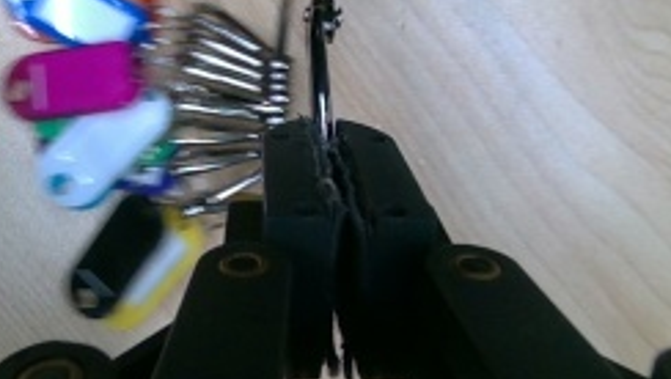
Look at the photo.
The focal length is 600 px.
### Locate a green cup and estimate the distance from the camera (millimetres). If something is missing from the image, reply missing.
missing

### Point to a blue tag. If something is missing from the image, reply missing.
(x=70, y=1)

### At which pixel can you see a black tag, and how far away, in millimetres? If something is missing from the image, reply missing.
(x=116, y=267), 199 millimeters

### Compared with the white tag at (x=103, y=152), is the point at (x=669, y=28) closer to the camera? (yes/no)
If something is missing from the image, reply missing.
no

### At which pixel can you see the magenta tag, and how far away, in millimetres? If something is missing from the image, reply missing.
(x=70, y=78), 175 millimeters

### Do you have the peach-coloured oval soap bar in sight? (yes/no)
no

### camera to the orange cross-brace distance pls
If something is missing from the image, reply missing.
missing

